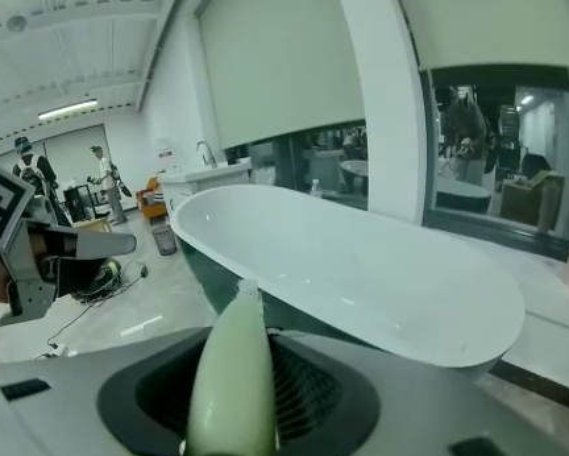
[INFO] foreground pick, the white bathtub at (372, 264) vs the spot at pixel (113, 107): the white bathtub at (372, 264)
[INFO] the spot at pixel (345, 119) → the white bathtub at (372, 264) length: 71.1 centimetres
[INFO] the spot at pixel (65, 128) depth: 280.4 centimetres
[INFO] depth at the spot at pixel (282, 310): 40.9 centimetres
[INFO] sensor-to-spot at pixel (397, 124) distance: 67.9 centimetres
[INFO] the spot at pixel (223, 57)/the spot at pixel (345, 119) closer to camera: the spot at pixel (345, 119)
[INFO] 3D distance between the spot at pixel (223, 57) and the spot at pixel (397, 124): 162.5 centimetres
